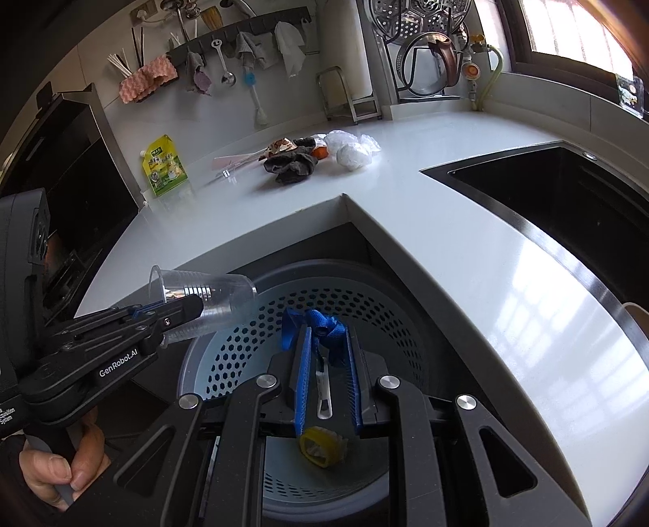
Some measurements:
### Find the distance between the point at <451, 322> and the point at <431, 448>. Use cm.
10.5 cm

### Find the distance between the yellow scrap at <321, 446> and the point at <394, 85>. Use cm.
76.3 cm

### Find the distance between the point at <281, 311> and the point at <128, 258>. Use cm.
29.7 cm

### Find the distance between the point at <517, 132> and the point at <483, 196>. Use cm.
35.5 cm

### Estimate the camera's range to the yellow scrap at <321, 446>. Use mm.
323 mm

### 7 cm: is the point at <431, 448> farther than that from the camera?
Nope

